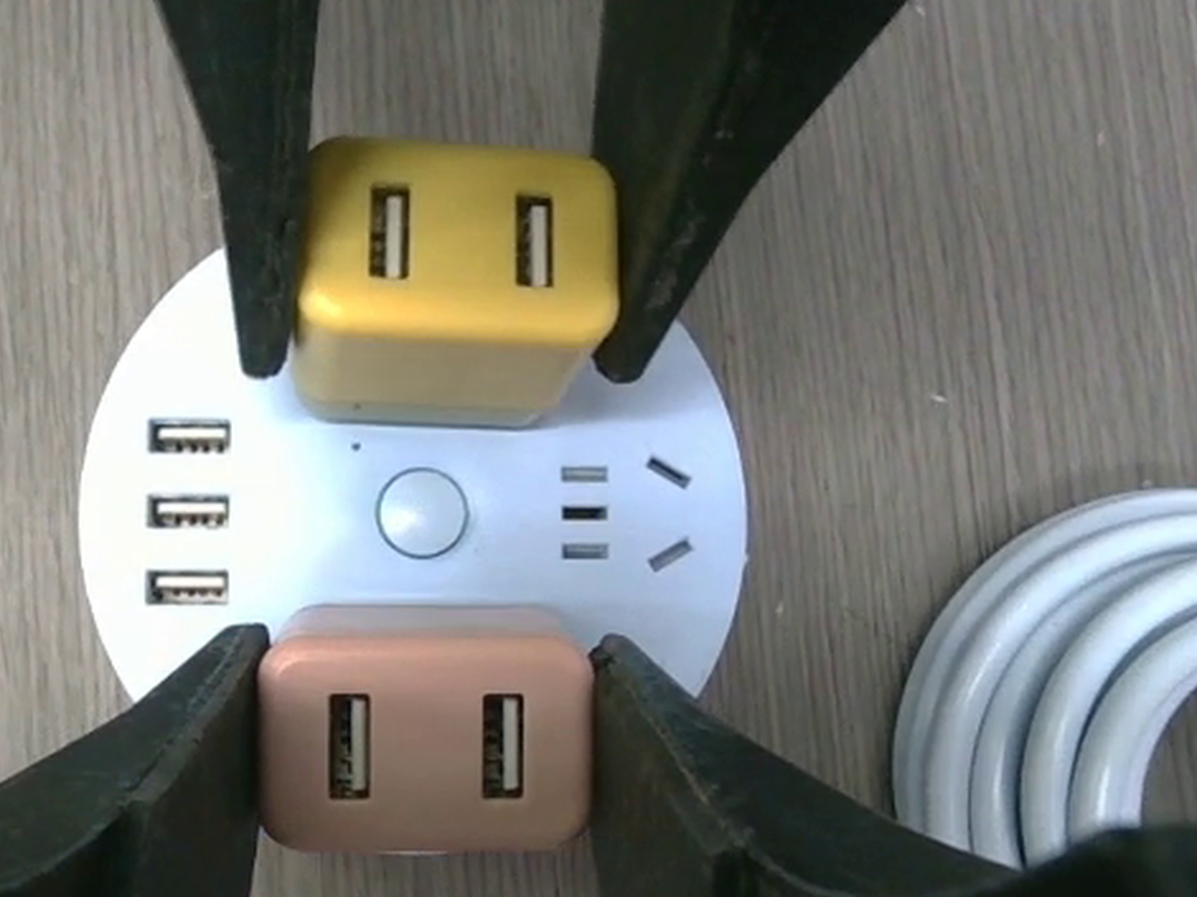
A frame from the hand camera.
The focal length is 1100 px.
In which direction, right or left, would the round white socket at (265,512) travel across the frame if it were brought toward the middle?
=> right
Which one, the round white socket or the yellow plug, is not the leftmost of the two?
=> the yellow plug
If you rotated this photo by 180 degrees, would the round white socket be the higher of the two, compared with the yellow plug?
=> yes
